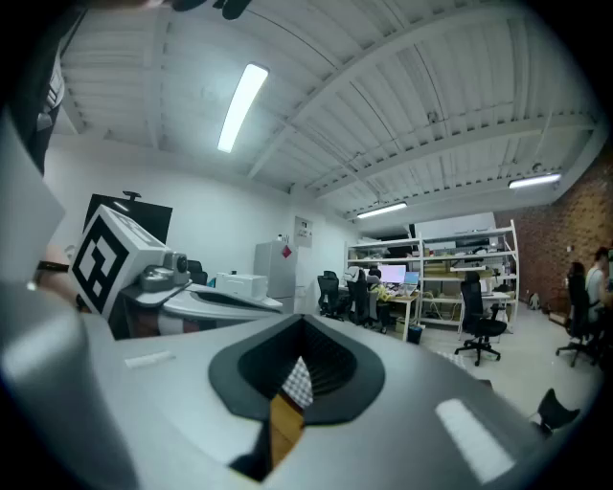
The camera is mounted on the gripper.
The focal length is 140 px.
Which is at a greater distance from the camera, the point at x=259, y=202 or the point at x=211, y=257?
The point at x=259, y=202
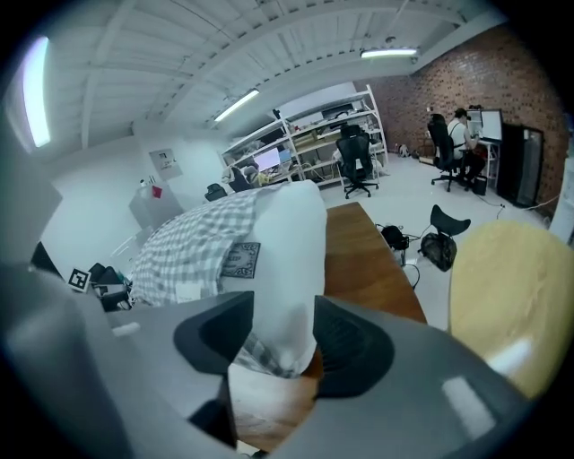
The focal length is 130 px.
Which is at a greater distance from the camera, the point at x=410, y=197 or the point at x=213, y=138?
The point at x=213, y=138
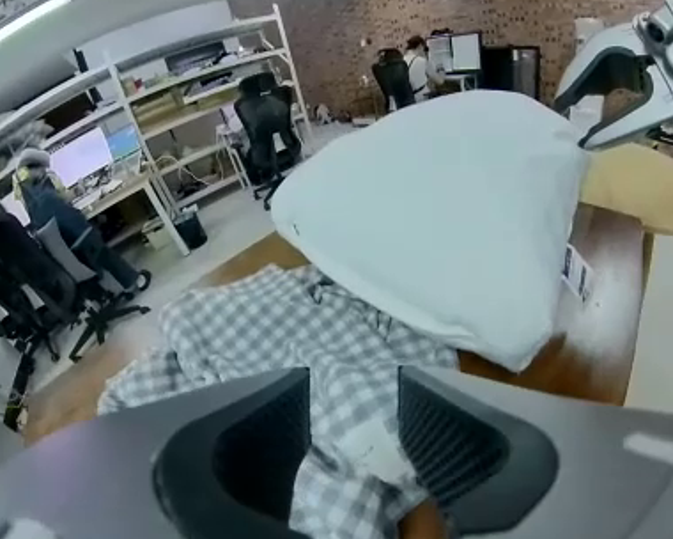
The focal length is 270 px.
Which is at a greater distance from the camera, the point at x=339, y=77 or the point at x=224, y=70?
The point at x=339, y=77
